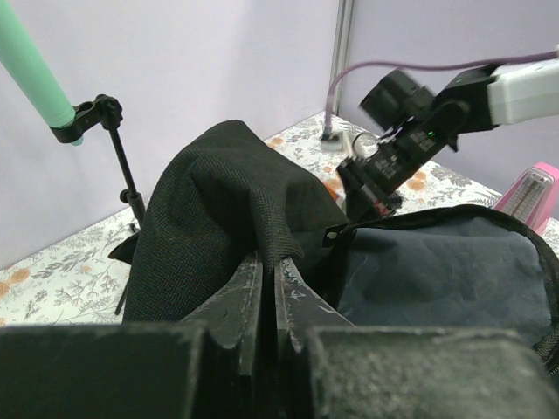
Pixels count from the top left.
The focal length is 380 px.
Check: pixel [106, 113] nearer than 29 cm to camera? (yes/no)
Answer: No
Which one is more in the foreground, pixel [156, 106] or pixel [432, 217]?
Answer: Pixel [432, 217]
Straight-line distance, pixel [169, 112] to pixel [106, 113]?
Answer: 28.3 cm
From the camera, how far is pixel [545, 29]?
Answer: 65.7 cm
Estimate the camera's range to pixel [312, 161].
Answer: 88.4 cm
